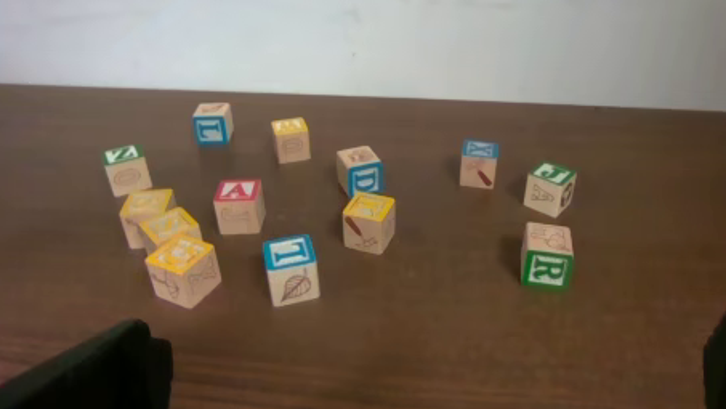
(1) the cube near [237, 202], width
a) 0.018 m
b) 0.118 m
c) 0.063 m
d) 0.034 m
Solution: d
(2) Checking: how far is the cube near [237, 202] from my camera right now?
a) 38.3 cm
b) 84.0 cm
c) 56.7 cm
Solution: a
